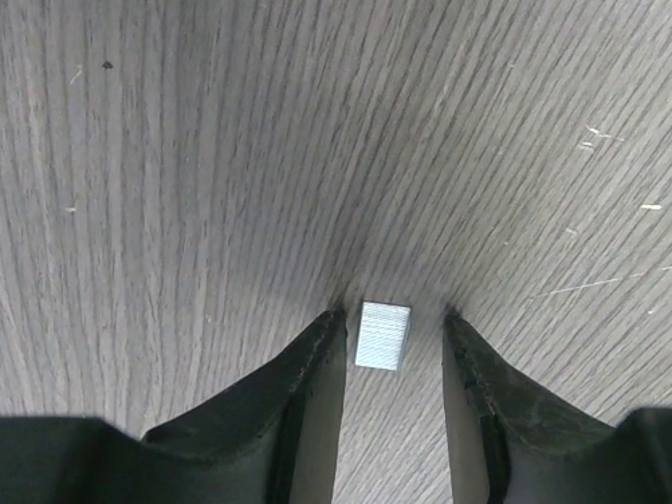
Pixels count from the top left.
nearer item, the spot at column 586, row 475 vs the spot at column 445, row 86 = spot at column 586, row 475
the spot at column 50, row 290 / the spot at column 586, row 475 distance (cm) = 14.9
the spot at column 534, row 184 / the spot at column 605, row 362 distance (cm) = 6.4
